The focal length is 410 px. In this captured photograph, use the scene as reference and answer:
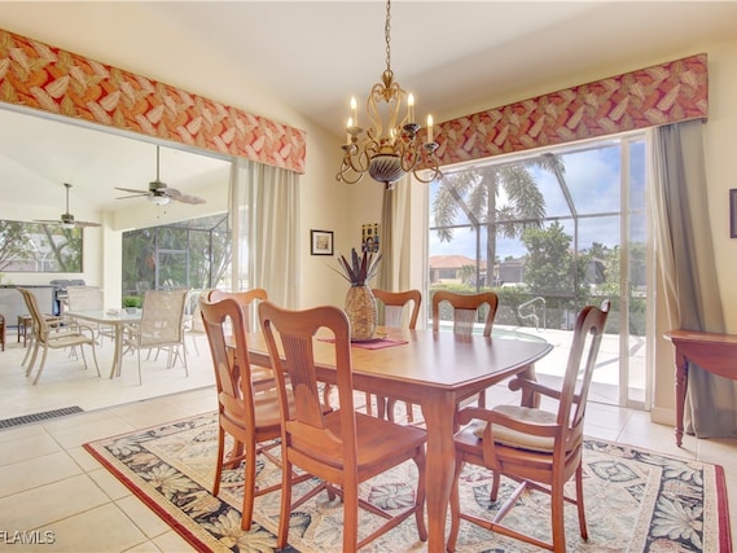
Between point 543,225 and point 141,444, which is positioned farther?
point 543,225

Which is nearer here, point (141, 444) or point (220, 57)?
point (141, 444)

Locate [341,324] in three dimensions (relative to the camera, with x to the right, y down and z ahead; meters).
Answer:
(-0.09, 0.16, 1.34)

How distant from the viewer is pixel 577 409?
1.62 m

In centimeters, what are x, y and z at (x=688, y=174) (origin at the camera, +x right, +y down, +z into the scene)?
(230, -74, 290)

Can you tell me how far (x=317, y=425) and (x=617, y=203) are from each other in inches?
132

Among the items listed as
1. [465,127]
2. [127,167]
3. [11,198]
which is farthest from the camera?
[11,198]

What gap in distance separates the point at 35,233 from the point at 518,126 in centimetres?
985

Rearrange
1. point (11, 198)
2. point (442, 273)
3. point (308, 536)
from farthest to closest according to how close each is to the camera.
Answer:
point (11, 198)
point (442, 273)
point (308, 536)

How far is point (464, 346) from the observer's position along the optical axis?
211 centimetres

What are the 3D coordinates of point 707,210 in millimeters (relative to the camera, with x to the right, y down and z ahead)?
(2416, -470, 2864)

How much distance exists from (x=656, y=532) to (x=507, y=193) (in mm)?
3260

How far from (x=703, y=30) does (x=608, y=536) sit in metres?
3.23

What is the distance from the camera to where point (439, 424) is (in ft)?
4.71

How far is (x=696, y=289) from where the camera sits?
287 centimetres

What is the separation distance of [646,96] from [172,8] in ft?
12.2

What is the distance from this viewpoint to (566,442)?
1.51 metres

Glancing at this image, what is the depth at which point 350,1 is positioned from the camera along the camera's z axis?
3.02 m

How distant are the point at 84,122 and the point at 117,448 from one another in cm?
231

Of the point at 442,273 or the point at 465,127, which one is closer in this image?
the point at 465,127

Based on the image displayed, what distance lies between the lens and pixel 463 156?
3991 millimetres

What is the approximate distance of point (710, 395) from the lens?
2.85 meters

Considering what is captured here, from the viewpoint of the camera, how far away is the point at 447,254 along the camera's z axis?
466 cm
